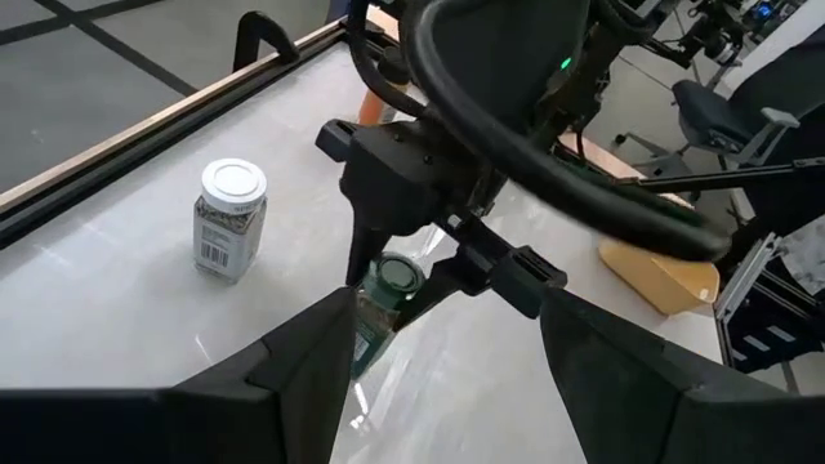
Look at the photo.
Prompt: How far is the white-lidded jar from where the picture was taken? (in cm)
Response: 30.4 cm

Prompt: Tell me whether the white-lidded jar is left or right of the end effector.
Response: left

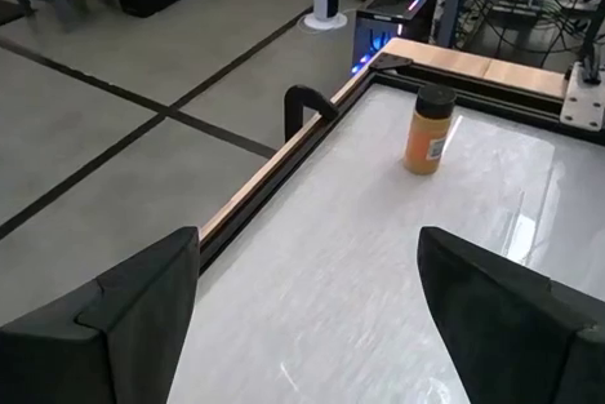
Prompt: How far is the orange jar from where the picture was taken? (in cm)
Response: 51.4 cm

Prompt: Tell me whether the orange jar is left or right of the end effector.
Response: right

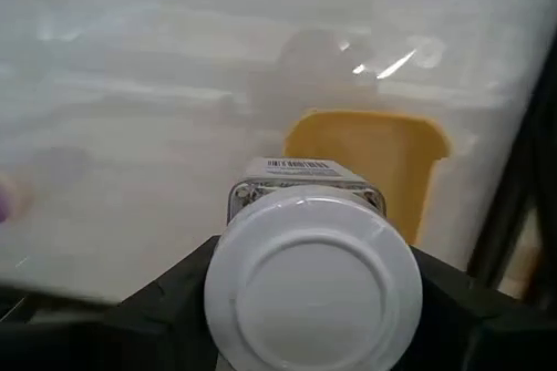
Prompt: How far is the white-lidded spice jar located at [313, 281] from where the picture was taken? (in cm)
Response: 7.1 cm

